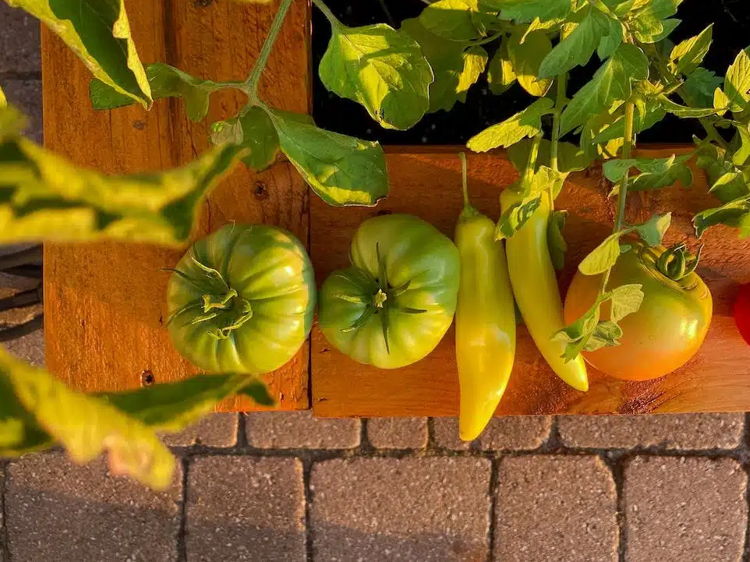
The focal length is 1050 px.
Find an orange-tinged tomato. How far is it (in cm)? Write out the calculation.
Pixel: (652, 322)
Endpoints: (569, 286), (702, 341)
Apparent span = sqrt((702 - 569)^2 + (341 - 286)^2) = 144 px
True span ≈ 7.7 cm
Distance from the camera = focal length * true span / apparent span = 1050 * 7.7 / 144 = 56.1 cm
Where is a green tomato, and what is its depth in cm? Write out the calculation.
Pixel: (391, 292)
Endpoints: (355, 358), (427, 224)
Apparent span = sqrt((427 - 355)^2 + (358 - 224)^2) = 152 px
True span ≈ 8.4 cm
Distance from the camera = focal length * true span / apparent span = 1050 * 8.4 / 152 = 58.0 cm
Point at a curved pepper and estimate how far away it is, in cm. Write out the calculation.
Pixel: (480, 319)
Endpoints: (463, 153), (483, 428)
Apparent span = sqrt((483 - 463)^2 + (428 - 153)^2) = 276 px
True span ≈ 15.6 cm
Distance from the camera = focal length * true span / apparent span = 1050 * 15.6 / 276 = 59.3 cm
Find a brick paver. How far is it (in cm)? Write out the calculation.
Pixel: (654, 432)
Endpoints: (559, 432), (742, 430)
Apparent span = sqrt((742 - 559)^2 + (432 - 430)^2) = 183 px
True span ≈ 15.4 cm
Distance from the camera = focal length * true span / apparent span = 1050 * 15.4 / 183 = 88.4 cm
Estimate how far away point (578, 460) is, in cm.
88.6
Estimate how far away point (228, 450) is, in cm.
89.4
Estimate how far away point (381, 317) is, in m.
0.575
